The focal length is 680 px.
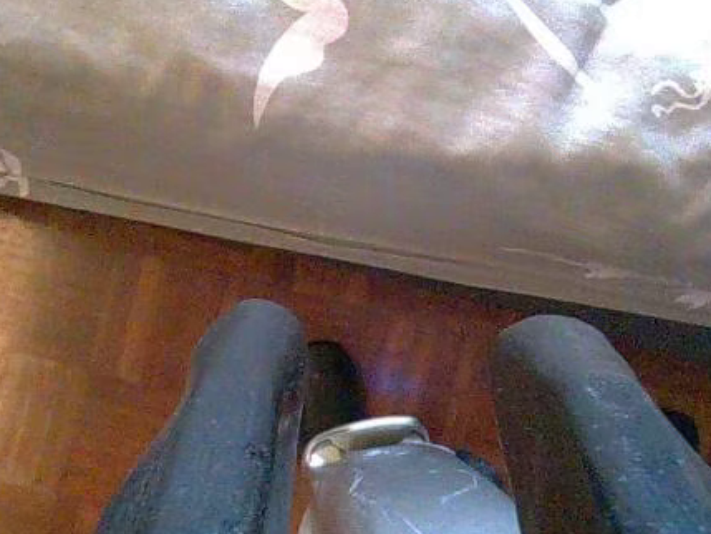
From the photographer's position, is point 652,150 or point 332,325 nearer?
point 652,150

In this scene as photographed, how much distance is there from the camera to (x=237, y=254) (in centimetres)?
65.5

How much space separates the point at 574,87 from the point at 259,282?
0.449m

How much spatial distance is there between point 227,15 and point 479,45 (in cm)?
9.3

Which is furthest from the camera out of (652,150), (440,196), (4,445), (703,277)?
(4,445)

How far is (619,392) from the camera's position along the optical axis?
0.075m

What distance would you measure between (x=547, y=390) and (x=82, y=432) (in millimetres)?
644

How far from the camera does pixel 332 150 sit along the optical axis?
27.8 cm

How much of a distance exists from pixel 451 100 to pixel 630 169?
0.252ft

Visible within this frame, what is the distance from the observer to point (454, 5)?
0.801 ft

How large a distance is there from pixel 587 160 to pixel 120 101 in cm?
19.0

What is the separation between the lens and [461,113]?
259 mm

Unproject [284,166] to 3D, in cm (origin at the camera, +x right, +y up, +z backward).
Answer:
(-3.2, 4.4, -29.9)

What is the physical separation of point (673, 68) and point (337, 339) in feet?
1.493

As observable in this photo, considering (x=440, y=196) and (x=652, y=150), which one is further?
(x=440, y=196)

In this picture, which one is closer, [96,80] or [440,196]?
[96,80]

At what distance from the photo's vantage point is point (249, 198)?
1.125 ft

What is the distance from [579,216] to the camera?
290mm

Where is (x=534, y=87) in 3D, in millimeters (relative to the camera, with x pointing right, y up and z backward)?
(66, 67, -252)

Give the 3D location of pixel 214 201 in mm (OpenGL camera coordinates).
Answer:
(-77, 35, -359)

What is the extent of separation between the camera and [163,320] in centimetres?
64.6

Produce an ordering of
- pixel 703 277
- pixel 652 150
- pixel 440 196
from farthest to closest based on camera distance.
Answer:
pixel 703 277 > pixel 440 196 > pixel 652 150

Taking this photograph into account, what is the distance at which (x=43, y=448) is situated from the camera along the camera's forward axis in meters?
0.634
